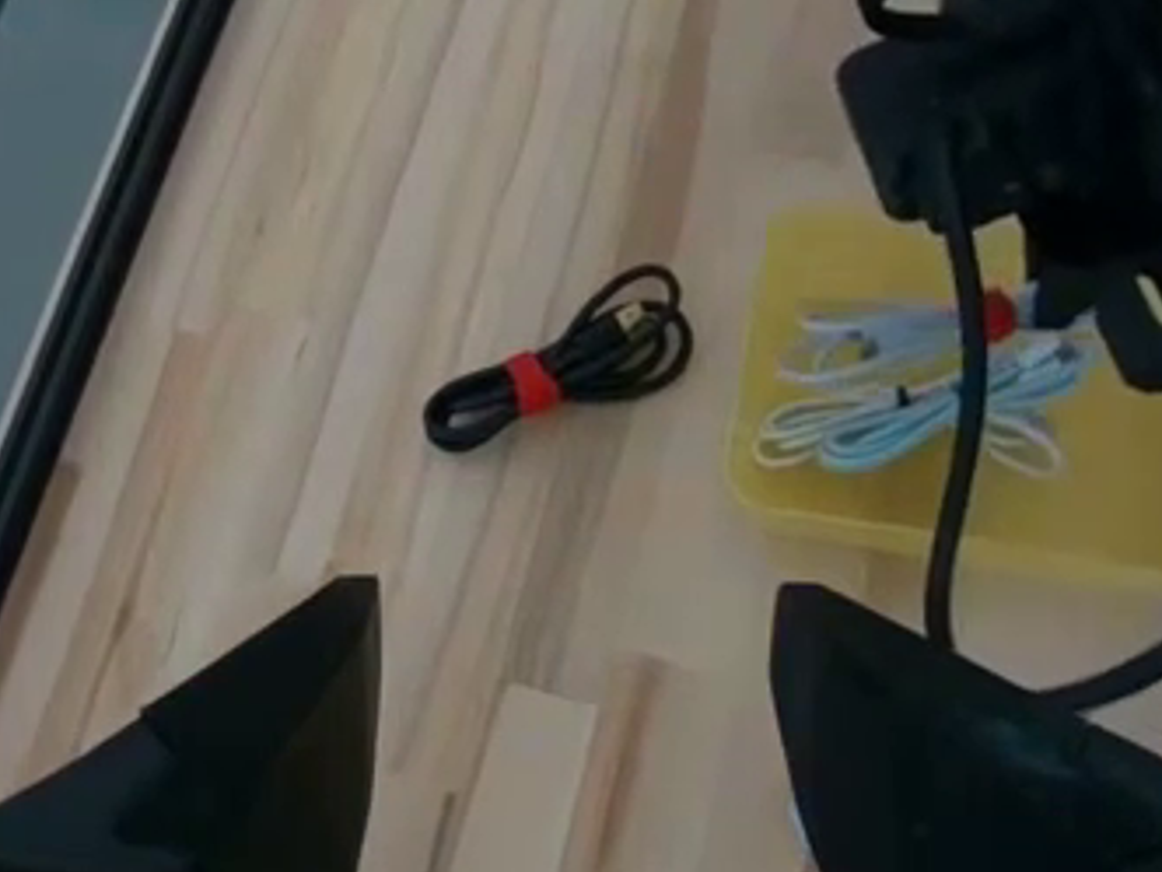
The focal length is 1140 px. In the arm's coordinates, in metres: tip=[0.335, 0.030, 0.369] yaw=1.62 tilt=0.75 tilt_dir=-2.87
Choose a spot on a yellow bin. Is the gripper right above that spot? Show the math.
Yellow bin: pixel (1142, 520)
Going straight down, the gripper lands at: (720, 835)
Error right in the picture ≈ 0.180 m
Error up in the picture ≈ 0.119 m
Picture right, in the arm's axes = (cos(yaw), sin(yaw)) = (cos(1.62), sin(1.62)) = (-0.049, 0.999)
Picture up, in the arm's axes = (-sin(yaw), cos(yaw)) = (-0.999, -0.049)
Move = error right × picture right + error up × picture up = 0.180 × (-0.049, 0.999) + 0.119 × (-0.999, -0.049) = (-0.128, 0.174) m
Target = tip + move = (0.335, 0.030) + (-0.128, 0.174) = (0.207, 0.204) m
Length of the move = √((-0.128)² + 0.174²) = 0.216 m
Lined up (within 0.02 m)? 0.216 ≥ 0.02, so no
